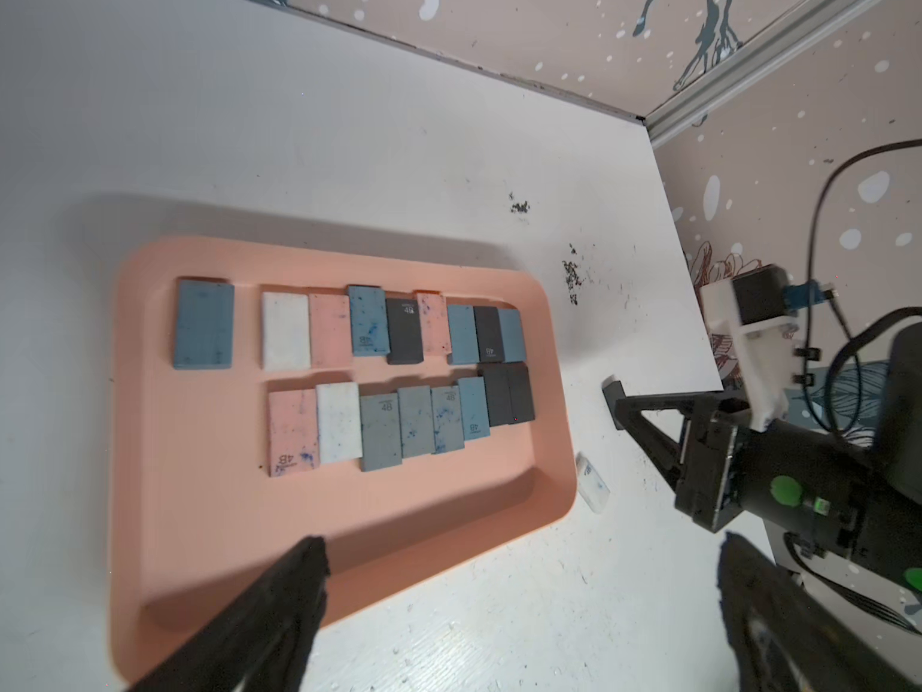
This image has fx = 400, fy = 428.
How far ahead, along the approach direction, is the speckled blue eraser at pixel (205, 306) from the gripper fingers? Tell me briefly.
Answer:
About 139 mm.
How far ahead, along the approach direction, is the salmon-pink storage box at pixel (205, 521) from the gripper fingers? Tell me briefly.
Answer:
About 81 mm.
How far ahead, along the approach direction, is the black eraser at pixel (404, 326) from the gripper fingers? Tell me briefly.
Answer:
About 199 mm.
How far ahead, along the approach direction, is the speckled pink eraser at pixel (292, 418) from the gripper fingers? Tell me briefly.
Answer:
About 125 mm.
Which way is the salmon-pink storage box from the gripper, left or right? Answer in a sentence.
Answer:
I'm going with left.
Which way, and how far, should the hand shift sideways to be centered on the black eraser at pixel (404, 326)? Answer in a sentence.
Answer:
I'd say 83 mm left.
